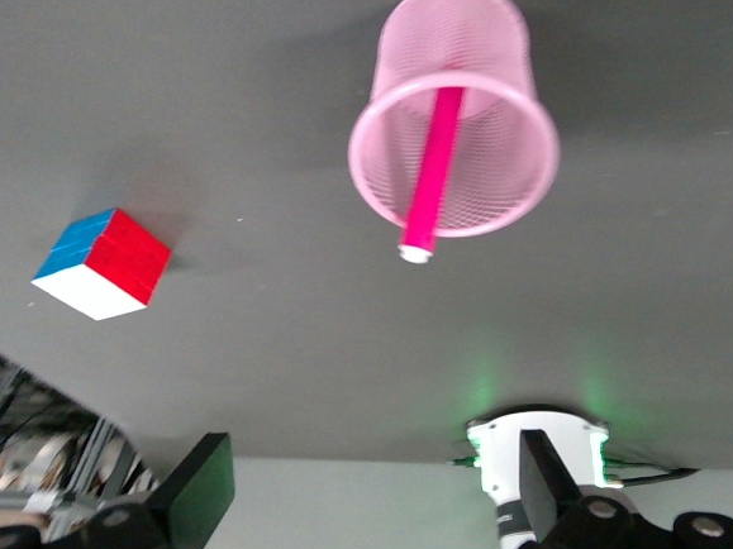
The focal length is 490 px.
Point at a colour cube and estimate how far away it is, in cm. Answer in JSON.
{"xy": [103, 268], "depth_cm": 36.9}
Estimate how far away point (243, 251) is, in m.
0.424
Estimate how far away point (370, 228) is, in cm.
39.2
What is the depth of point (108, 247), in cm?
37.6
